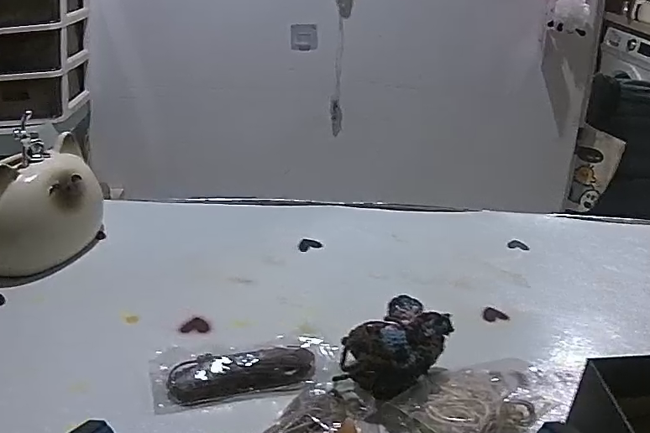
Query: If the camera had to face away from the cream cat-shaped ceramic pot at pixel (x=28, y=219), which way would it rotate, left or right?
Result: Right
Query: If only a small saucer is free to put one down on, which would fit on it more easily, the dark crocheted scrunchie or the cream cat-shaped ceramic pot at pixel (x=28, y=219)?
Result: The dark crocheted scrunchie
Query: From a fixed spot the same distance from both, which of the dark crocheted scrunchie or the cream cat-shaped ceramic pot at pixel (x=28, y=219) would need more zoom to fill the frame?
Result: The dark crocheted scrunchie
